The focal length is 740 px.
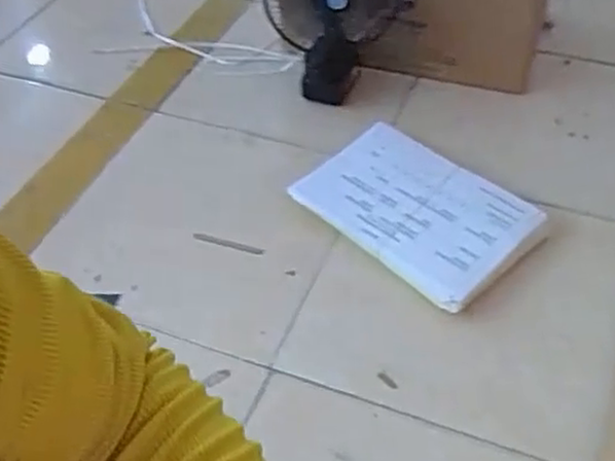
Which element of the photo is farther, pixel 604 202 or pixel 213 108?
pixel 213 108

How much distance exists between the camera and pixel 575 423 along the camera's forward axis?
0.87m

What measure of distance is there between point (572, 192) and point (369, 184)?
1.094ft

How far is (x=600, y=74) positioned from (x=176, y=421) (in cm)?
120.3

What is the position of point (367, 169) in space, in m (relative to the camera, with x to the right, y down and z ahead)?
(0.092, -0.093, 1.124)

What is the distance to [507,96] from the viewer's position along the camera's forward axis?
1.28 m

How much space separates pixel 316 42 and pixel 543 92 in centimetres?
40.2

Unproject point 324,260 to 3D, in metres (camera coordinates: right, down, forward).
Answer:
(0.024, 0.041, 1.028)

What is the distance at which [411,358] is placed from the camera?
909 millimetres

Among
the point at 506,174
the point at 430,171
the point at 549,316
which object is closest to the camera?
the point at 549,316

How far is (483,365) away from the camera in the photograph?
90.0 centimetres

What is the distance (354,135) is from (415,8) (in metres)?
0.24

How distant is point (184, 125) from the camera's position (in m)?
1.28

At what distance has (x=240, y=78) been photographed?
1349 millimetres

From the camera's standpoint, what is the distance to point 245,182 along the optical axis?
115.4 cm

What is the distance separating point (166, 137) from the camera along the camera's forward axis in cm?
127.8

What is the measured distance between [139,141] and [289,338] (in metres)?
0.52

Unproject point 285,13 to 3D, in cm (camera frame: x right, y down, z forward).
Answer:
(-3.7, -36.7, 124.7)

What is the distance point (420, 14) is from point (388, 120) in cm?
18.5

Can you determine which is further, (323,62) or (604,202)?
(323,62)

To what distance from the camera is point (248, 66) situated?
1.37 metres

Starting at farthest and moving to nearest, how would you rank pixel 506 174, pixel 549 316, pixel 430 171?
1. pixel 506 174
2. pixel 430 171
3. pixel 549 316
